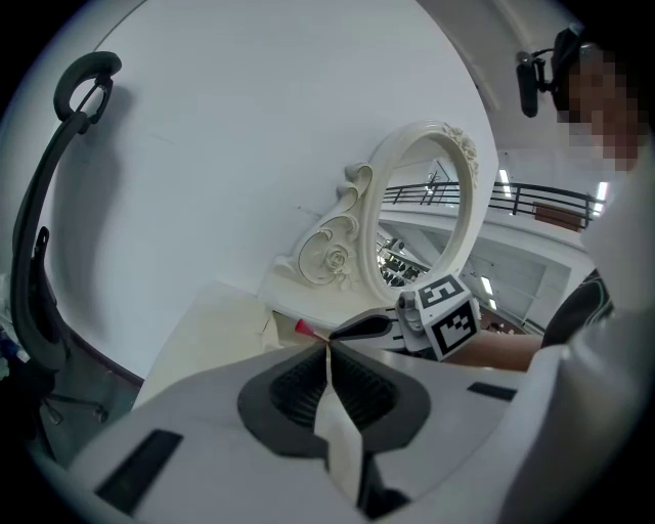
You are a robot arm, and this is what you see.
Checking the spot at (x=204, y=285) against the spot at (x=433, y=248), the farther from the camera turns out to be the spot at (x=433, y=248).
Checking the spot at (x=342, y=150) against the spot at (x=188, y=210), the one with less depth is the spot at (x=188, y=210).
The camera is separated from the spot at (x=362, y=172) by 0.323m.
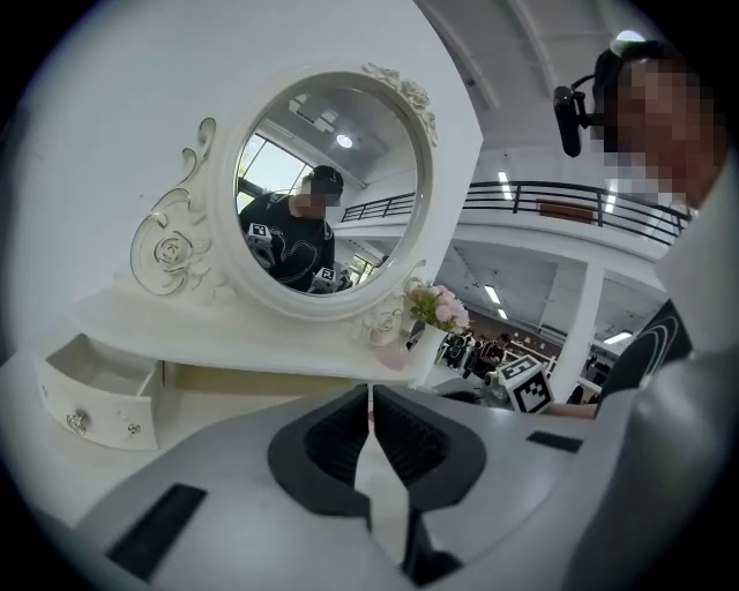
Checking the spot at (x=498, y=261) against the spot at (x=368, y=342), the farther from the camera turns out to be the spot at (x=498, y=261).
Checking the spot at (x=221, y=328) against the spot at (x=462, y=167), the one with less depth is the spot at (x=221, y=328).
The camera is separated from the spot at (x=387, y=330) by 0.506m.
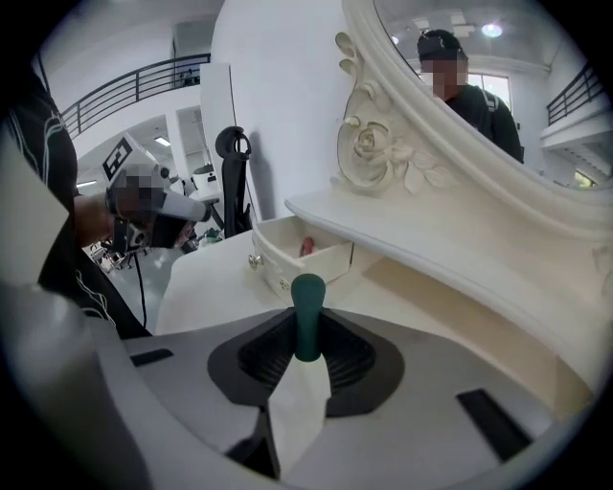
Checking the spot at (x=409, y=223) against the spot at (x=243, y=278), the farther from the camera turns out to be the spot at (x=243, y=278).
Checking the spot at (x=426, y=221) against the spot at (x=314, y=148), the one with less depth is the spot at (x=426, y=221).
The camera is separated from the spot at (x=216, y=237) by 0.872m.
